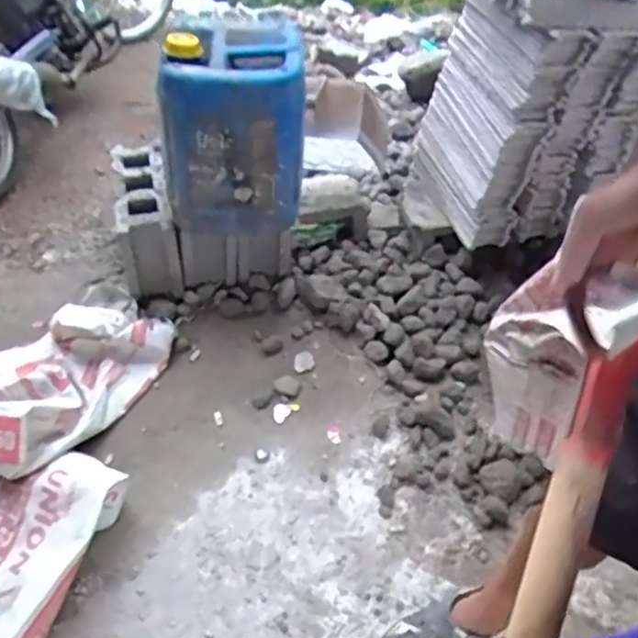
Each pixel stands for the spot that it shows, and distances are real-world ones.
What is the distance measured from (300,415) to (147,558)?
0.418 metres

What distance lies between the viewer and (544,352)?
1273 mm

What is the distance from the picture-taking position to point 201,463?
135.7 centimetres

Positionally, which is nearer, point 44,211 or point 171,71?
point 171,71

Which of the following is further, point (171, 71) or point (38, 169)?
point (38, 169)

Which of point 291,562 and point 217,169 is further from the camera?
point 217,169

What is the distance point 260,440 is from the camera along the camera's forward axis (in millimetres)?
1403

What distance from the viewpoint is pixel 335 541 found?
4.105ft

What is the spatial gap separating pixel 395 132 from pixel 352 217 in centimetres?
64.2

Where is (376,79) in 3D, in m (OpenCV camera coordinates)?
(0.232, -0.961, 2.790)

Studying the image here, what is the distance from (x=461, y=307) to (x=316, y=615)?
0.784 meters

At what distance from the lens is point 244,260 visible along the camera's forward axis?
1702 millimetres

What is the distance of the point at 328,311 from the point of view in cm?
164.7

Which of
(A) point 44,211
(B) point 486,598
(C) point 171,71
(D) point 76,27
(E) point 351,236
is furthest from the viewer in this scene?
(D) point 76,27

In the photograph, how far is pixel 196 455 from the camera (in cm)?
137.0

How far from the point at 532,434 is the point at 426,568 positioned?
32.6 cm

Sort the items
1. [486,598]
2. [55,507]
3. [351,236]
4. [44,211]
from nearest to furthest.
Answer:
[486,598], [55,507], [351,236], [44,211]

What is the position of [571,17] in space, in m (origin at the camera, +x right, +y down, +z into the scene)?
(0.475, -0.567, 1.312)

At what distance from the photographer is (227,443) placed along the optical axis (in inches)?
54.80

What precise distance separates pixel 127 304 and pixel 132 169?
0.359m

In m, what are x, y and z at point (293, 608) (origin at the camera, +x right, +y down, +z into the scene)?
(-0.043, 0.478, 1.156)

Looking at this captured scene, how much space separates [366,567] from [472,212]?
81.2 centimetres

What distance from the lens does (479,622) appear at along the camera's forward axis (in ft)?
3.454
